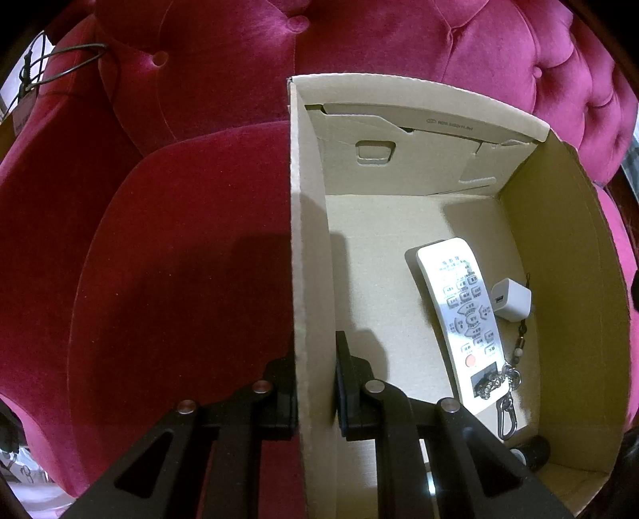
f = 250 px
Tell me the distance from the camera to the spot at pixel column 326, row 132. Answer in mm. No need to be exact.
146mm
Tell me which of the spot at pixel column 498, row 426 and the spot at pixel column 310, row 344 sits nearer to the lens.
The spot at pixel column 310, row 344
What is the distance between the camera and the spot at pixel column 358, row 417 in mm? No need to be exact.
70mm
